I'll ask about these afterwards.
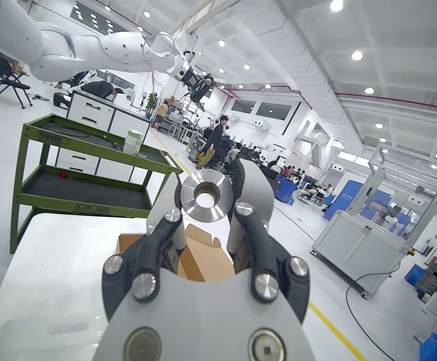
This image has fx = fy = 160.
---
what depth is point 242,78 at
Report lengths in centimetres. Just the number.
653

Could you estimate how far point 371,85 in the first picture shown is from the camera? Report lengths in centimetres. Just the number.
388

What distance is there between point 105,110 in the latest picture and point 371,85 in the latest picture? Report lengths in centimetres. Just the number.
587

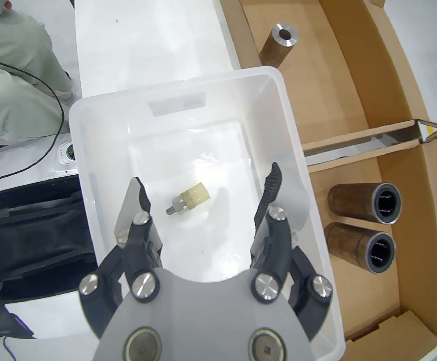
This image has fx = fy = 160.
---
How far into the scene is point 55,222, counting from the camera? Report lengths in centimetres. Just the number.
49

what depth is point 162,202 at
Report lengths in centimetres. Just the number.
23

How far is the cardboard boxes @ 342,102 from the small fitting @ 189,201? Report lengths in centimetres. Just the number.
30

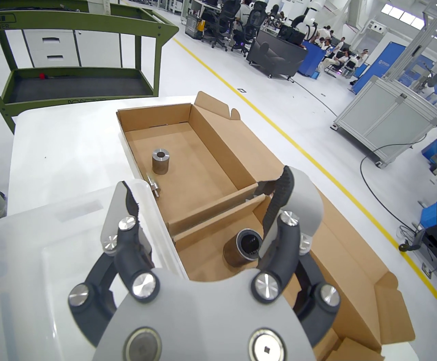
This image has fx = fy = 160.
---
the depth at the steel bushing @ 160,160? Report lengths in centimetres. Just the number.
35

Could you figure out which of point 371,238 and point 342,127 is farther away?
point 342,127

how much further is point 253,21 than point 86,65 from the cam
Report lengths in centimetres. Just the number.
200

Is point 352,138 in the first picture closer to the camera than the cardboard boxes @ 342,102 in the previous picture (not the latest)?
no

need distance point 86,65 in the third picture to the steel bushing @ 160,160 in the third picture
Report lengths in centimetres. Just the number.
188

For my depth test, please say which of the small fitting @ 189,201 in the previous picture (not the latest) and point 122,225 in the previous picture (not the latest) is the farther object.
small fitting @ 189,201 in the previous picture (not the latest)

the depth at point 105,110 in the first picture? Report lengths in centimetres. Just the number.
154

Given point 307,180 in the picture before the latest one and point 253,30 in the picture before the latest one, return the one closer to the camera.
point 307,180 in the picture before the latest one

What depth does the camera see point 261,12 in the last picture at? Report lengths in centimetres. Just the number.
336

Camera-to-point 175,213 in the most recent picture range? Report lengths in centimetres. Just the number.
34

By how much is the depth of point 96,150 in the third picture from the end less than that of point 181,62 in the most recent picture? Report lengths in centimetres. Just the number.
173

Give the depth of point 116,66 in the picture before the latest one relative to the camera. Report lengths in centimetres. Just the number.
24

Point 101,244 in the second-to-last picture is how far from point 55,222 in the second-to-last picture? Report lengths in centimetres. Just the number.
55

